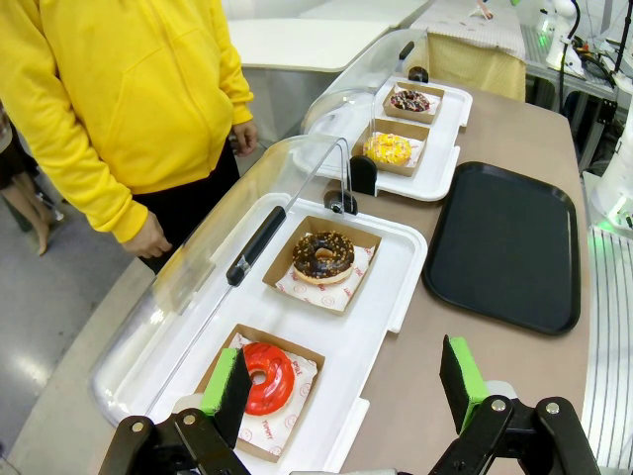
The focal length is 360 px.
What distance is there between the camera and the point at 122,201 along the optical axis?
0.52 metres

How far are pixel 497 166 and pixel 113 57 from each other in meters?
0.72

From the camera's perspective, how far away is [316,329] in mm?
482

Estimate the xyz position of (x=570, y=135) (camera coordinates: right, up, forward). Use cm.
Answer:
(64.8, 31.8, 74.6)

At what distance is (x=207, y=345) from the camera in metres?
0.48

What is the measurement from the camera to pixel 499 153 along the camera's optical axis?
0.70 meters

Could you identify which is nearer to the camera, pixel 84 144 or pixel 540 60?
pixel 84 144

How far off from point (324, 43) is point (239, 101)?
52.0cm

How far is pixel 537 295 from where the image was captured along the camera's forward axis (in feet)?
1.58

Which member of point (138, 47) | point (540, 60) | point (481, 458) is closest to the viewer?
point (481, 458)

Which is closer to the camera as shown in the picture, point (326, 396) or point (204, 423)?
point (204, 423)

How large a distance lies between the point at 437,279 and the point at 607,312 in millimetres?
449

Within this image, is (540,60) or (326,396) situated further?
(540,60)

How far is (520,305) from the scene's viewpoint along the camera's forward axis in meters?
0.47

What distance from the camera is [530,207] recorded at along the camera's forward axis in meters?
0.59

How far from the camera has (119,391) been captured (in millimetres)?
422

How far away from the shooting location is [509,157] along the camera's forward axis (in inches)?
27.10

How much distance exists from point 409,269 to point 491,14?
1505 mm

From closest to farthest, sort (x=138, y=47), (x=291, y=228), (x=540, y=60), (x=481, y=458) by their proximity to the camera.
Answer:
(x=481, y=458)
(x=138, y=47)
(x=291, y=228)
(x=540, y=60)

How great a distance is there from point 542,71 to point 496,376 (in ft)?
4.06

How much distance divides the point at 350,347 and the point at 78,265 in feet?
6.26

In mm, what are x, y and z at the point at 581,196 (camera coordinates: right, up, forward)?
(537, 124, 604)

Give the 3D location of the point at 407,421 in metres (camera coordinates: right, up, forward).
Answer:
(0.103, -0.202, 0.399)
